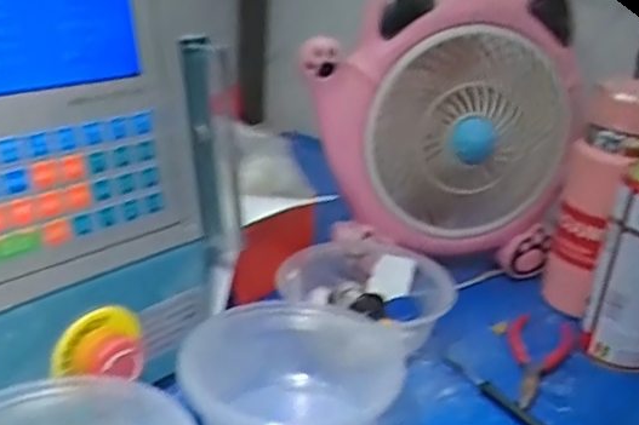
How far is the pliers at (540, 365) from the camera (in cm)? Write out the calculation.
Edge pixels: (526, 314), (526, 409)
True size across the view ≈ 7.6 cm
Size in pixels = 409 - 314 = 95 px
Focal length ≈ 740 px
Depth = focal length · true size / size in pixels = 740 · 7.6 / 95 = 59.2 cm
